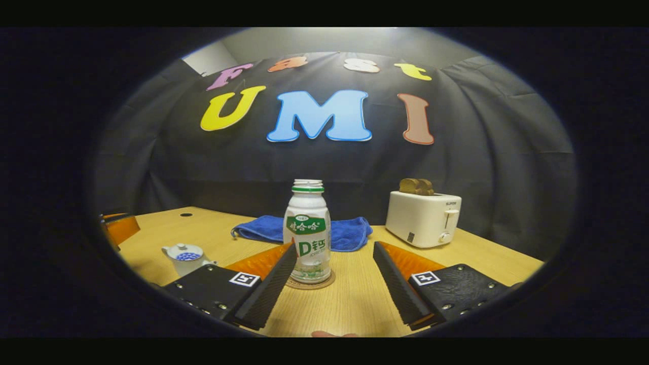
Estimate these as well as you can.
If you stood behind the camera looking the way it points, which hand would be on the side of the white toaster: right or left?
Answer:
right
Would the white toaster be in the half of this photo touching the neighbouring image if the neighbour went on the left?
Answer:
no
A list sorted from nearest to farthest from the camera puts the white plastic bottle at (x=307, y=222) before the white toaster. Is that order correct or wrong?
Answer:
correct
